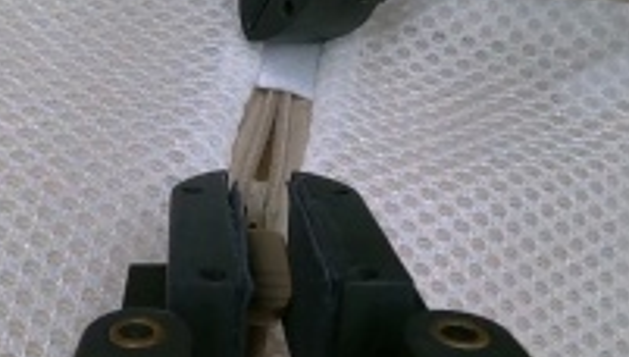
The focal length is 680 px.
the spot at column 29, row 70 or the spot at column 14, row 317 in front: The spot at column 14, row 317
distance camera to the tan zipper at pixel column 267, row 129: 13.8 cm
3D distance between the tan zipper at pixel column 267, row 129 and the spot at column 424, row 283: 4.3 cm
